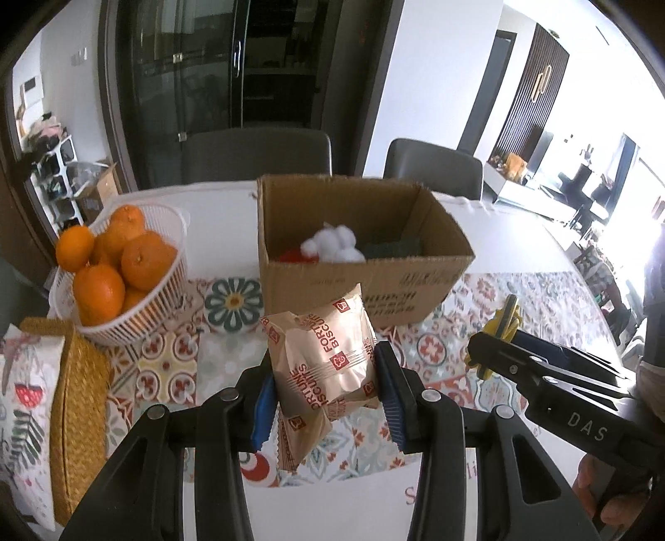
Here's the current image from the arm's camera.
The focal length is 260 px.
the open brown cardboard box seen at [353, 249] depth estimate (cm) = 33
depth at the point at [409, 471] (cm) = 23
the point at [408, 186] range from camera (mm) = 334
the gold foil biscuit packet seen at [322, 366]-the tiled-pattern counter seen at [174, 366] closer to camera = gold foil biscuit packet
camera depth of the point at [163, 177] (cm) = 130
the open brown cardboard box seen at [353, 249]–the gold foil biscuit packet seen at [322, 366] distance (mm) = 252
